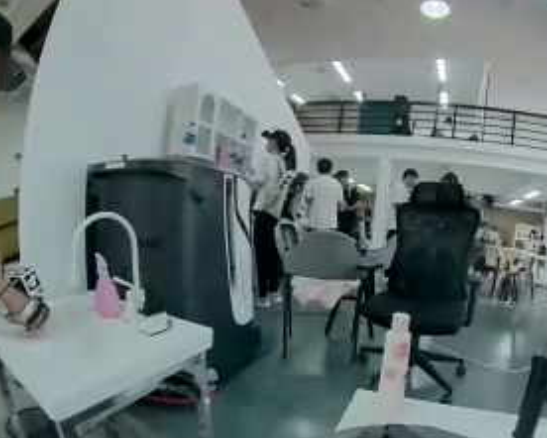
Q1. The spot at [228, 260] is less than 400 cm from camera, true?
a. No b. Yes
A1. b. Yes

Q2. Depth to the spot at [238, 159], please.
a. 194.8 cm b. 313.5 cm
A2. b. 313.5 cm

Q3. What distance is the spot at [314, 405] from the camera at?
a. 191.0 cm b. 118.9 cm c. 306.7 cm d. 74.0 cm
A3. b. 118.9 cm

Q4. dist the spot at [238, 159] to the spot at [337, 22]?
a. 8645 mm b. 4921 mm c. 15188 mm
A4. b. 4921 mm

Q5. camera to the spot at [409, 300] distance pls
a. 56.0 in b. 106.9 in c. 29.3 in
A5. a. 56.0 in

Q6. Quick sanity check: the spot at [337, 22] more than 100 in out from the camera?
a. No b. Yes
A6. b. Yes

